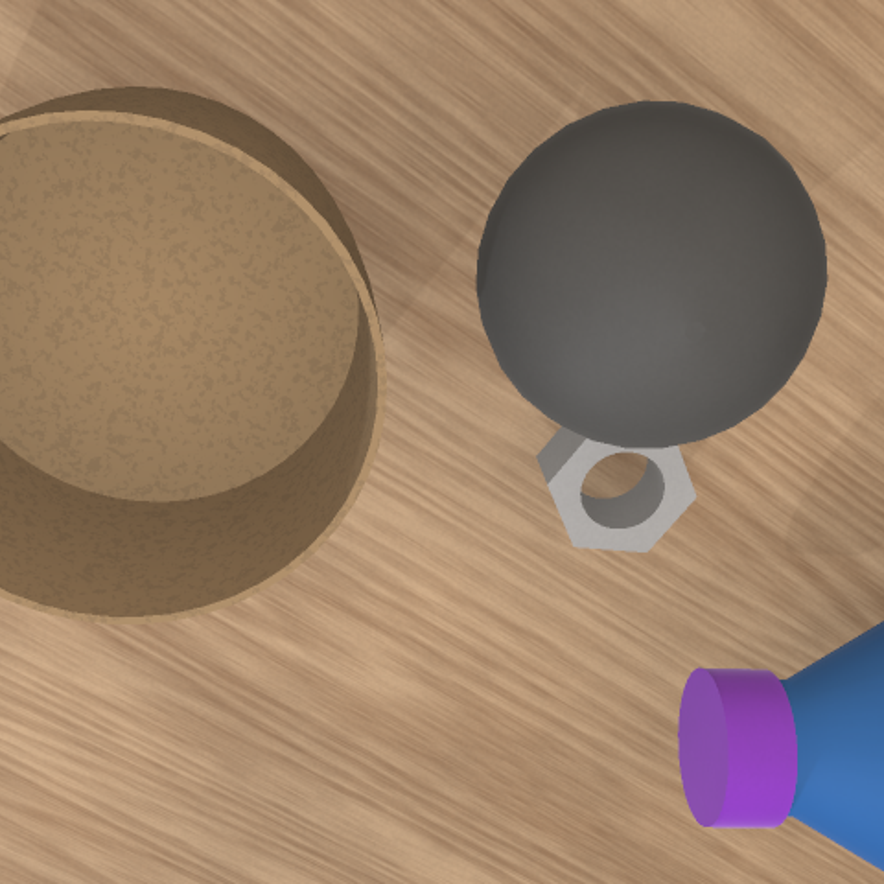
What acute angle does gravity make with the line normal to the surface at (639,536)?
~1°

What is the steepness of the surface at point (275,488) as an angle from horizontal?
~86°

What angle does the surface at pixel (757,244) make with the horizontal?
~35°

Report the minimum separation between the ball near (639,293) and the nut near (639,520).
~8 mm

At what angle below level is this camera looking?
~66°

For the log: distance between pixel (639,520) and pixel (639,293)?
~74 mm

